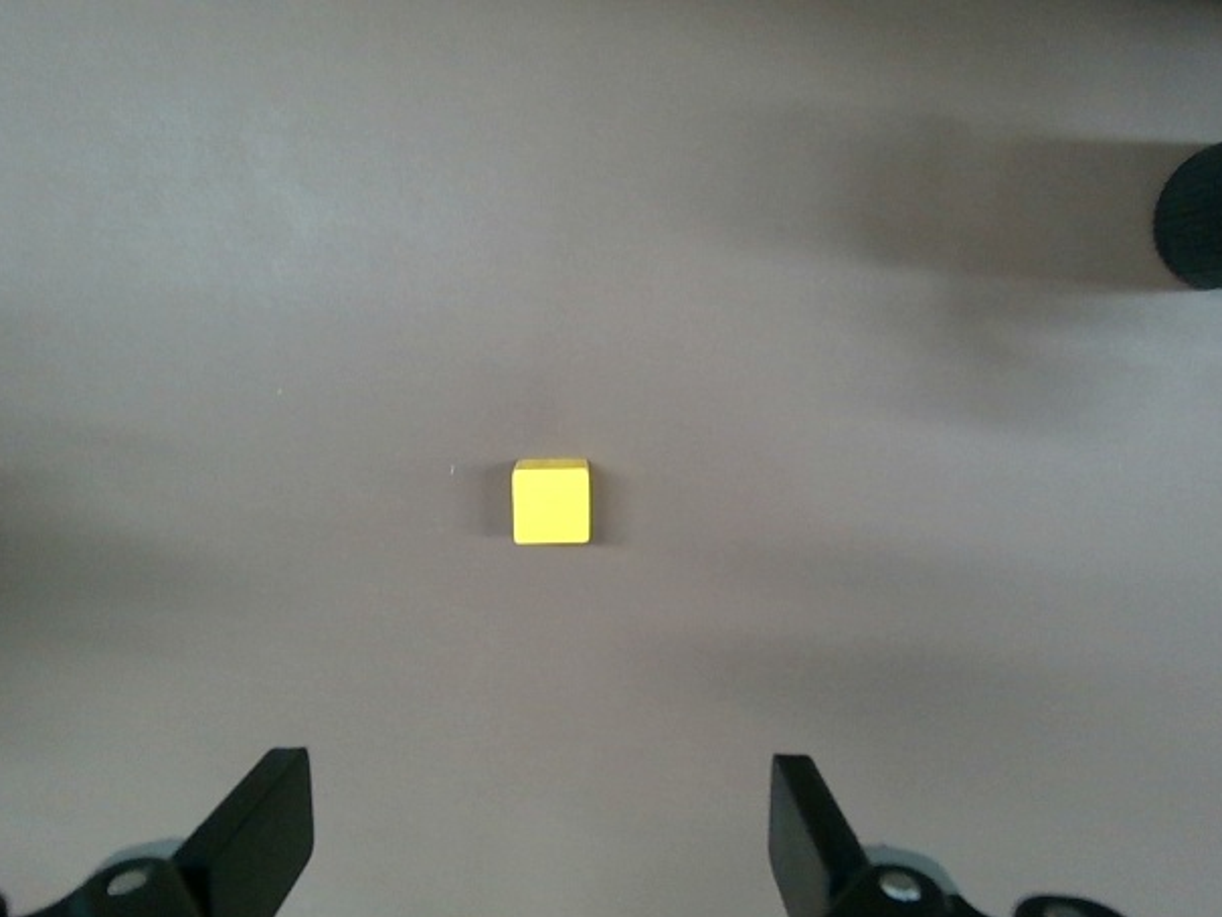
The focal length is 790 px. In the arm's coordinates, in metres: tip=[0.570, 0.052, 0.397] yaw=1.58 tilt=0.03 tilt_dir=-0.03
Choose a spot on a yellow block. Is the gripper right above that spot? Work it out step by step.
Yellow block: at (551, 486)
Where the gripper would land: (578, 505)
Error right in the picture ≈ -0.018 m
Error up in the picture ≈ 0.012 m
Picture right, in the arm's axes = (cos(yaw), sin(yaw)) = (cos(1.58), sin(1.58)) = (-0.009, 1.000)
Picture up, in the arm's axes = (-sin(yaw), cos(yaw)) = (-1.000, -0.009)
Move = error right × picture right + error up × picture up = -0.018 × (-0.009, 1.000) + 0.012 × (-1.000, -0.009) = (-0.012, -0.018) m
Target = tip + move = (0.570, 0.052) + (-0.012, -0.018) = (0.558, 0.034) m
Distance to move = √((-0.012)² + (-0.018)²) = 0.022 m
Lined up (within 0.02 m)? 0.022 ≥ 0.02, so no
